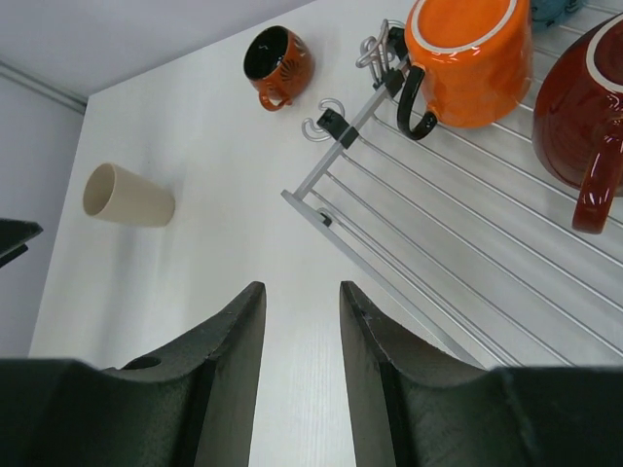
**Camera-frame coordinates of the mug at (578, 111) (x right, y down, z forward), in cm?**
16.7, -7.8, 23.5

